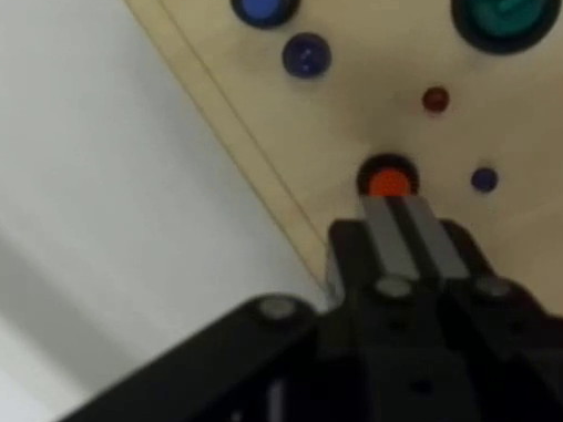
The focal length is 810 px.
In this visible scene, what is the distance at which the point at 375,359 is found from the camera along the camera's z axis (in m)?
0.106

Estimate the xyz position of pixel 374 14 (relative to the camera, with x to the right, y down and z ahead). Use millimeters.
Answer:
(20, -43, 176)

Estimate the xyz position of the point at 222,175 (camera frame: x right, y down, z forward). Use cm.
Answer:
(-1.7, -1.0, 22.6)

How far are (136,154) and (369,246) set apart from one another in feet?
0.311

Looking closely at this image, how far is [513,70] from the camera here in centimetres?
17.8

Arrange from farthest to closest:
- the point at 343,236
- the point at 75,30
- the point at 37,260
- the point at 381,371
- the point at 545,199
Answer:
the point at 37,260 → the point at 75,30 → the point at 545,199 → the point at 343,236 → the point at 381,371

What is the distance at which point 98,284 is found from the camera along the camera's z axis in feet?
0.785

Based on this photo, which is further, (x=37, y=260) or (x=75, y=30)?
(x=37, y=260)

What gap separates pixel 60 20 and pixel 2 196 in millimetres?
55

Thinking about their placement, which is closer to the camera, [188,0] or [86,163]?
[188,0]

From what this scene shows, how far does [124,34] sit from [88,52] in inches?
0.45

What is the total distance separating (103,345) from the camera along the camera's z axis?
0.783ft

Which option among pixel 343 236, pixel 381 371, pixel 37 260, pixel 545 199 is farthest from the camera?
pixel 37 260

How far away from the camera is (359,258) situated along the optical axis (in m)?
0.152

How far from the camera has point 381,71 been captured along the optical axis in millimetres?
180

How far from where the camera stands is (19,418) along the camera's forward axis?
0.262m

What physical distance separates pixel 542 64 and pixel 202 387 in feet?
0.368

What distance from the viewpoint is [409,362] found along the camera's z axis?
0.105m

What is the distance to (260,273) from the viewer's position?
0.236 m

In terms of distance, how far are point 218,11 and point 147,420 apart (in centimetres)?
10.6

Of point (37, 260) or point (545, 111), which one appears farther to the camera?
point (37, 260)

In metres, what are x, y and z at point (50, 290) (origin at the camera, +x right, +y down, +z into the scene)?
(-0.067, 0.023, 0.236)

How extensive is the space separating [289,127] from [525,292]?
2.86 inches
